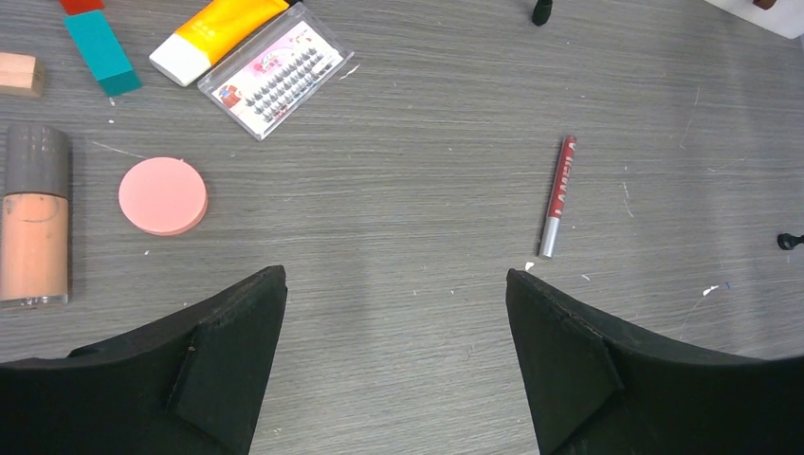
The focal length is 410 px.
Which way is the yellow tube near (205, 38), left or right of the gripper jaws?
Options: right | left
left
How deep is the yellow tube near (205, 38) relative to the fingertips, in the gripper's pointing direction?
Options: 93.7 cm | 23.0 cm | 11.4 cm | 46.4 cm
23.0 cm
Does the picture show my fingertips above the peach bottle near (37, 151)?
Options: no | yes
no
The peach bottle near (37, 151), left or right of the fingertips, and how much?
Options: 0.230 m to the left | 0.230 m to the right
0.230 m to the left
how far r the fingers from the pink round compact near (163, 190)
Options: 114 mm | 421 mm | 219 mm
219 mm
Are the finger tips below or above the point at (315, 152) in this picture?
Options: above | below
below
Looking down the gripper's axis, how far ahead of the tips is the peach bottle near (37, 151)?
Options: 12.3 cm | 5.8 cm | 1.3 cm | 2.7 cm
12.3 cm
